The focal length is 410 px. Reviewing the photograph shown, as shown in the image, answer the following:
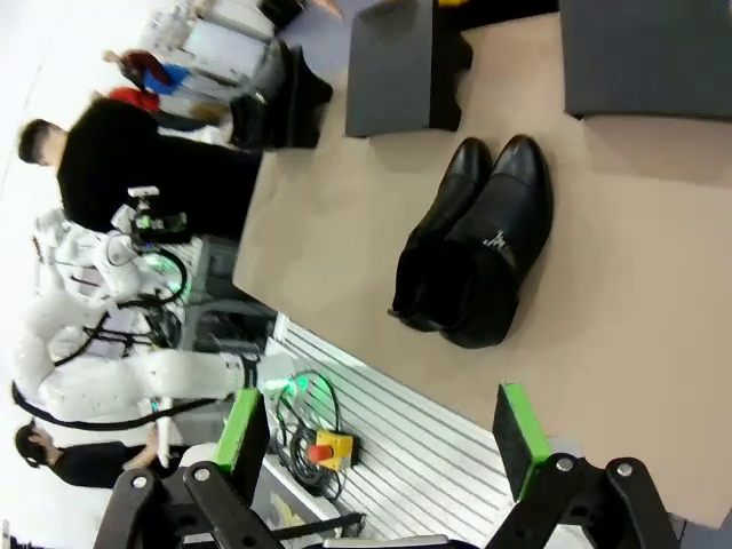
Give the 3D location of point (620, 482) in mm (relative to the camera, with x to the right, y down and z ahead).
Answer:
(63, 49, 81)

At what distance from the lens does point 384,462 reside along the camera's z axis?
0.790m

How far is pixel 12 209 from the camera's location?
322.4 centimetres

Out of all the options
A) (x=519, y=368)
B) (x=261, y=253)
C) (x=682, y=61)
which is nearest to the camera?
(x=682, y=61)

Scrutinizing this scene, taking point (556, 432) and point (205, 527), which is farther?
point (556, 432)

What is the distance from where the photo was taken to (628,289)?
37.8 cm

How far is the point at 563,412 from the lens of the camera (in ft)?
1.353

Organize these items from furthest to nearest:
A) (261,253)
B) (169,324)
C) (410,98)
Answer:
(169,324), (261,253), (410,98)

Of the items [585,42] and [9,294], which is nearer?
[585,42]

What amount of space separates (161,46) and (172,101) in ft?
2.174

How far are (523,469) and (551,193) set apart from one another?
42.9cm

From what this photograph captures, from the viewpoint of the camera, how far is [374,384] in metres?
0.851

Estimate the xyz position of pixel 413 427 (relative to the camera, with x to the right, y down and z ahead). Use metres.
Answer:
(0.088, 0.274, 0.753)

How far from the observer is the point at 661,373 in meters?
0.335

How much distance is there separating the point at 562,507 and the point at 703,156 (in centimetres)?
43.0

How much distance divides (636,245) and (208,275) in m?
2.011

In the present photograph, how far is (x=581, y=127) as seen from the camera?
1.435ft

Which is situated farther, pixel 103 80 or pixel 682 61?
pixel 103 80

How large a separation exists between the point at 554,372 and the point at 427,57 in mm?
457

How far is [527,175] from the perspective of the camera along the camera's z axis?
0.451m

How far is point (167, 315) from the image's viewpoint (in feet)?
6.879

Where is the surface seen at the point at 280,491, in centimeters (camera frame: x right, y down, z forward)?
(-22.1, 53.5, 96.0)

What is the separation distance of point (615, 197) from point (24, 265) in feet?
16.797
